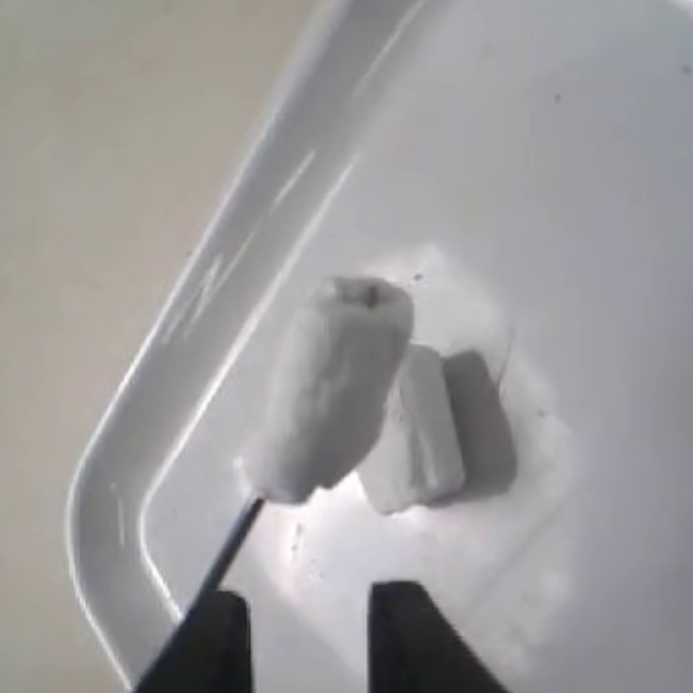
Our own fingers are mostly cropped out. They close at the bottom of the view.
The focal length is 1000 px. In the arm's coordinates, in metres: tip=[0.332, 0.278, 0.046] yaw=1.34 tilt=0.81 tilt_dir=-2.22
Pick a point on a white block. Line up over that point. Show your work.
White block: pixel (412, 465)
Where the gripper would land: (568, 586)
Offset right in the image ≈ -0.022 m
Offset up in the image ≈ 0.019 m
Image right, in the arm's axes = (cos(yaw), sin(yaw)) = (cos(1.34), sin(1.34)) = (0.229, 0.973)
Image up, in the arm's axes = (-sin(yaw), cos(yaw)) = (-0.973, 0.229)
Move = offset right × image right + offset up × image up = -0.022 × (0.229, 0.973) + 0.019 × (-0.973, 0.229) = (-0.024, -0.017) m
Target = tip + move = (0.332, 0.278) + (-0.024, -0.017) = (0.308, 0.261) m
Length of the move = √((-0.024)² + (-0.017)²) = 0.029 m
Lined up to begin with (within 0.02 m)? 0.029 ≥ 0.02, so no
